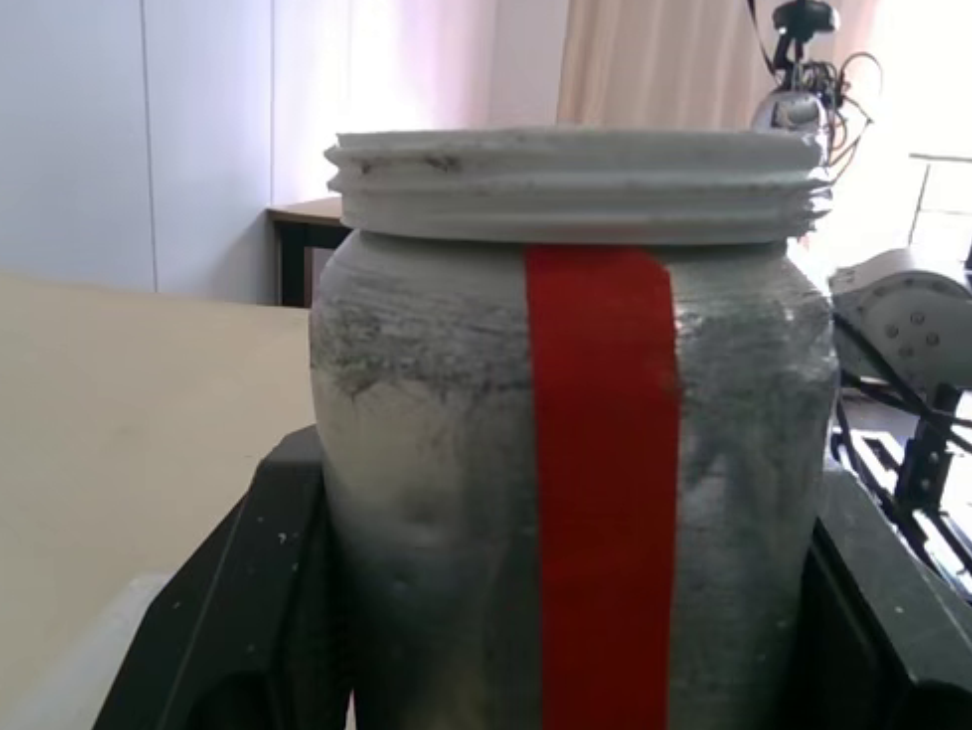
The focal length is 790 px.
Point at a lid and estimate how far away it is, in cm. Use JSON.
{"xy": [565, 183], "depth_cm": 5.7}
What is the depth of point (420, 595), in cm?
6.5
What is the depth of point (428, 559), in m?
0.063
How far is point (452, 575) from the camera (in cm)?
6.3
